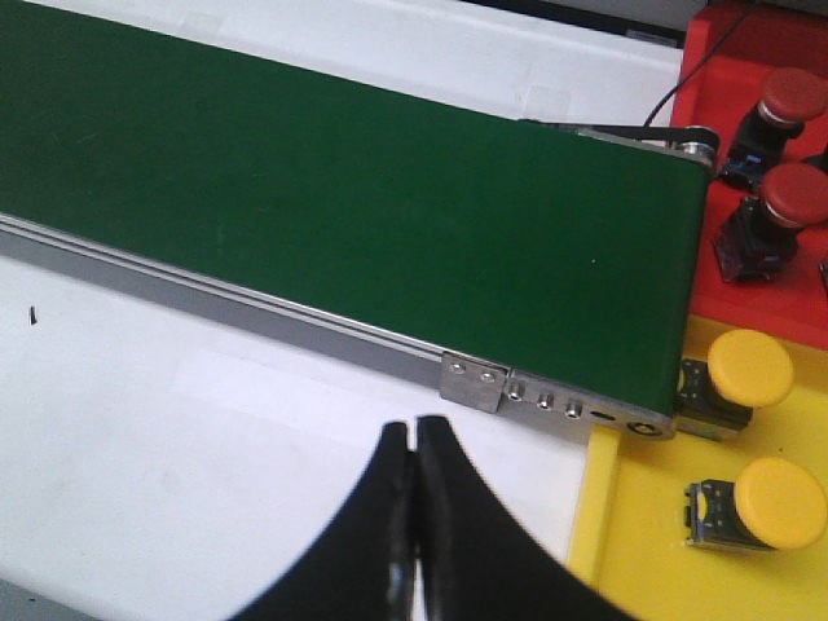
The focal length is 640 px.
up or down in the picture so the gripper points at the yellow tray at (630, 553)
Reply in plain English.
In image space, the end effector points at the yellow tray at (630, 553) after moving down.
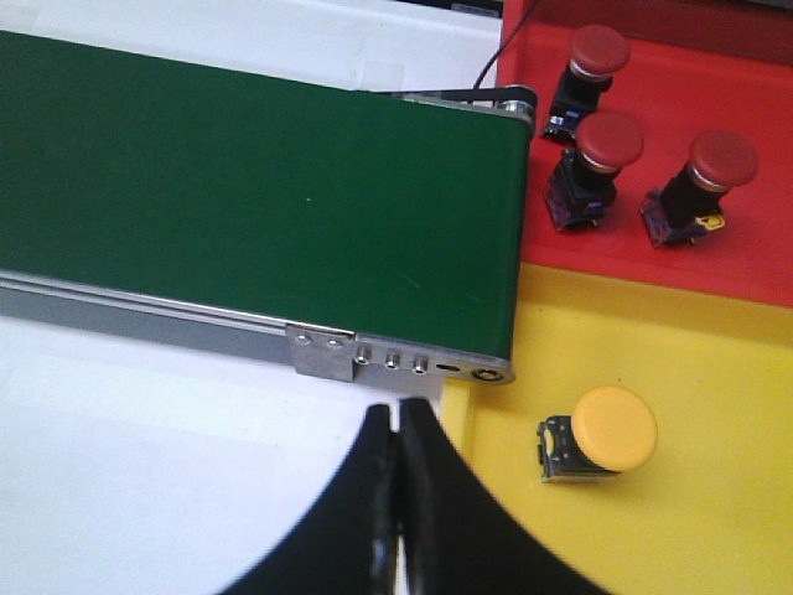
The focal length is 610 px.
up or down in the picture so the gripper points at the yellow tray at (698, 521)
Reply in plain English.
In image space, the end effector points at the yellow tray at (698, 521) after moving down.
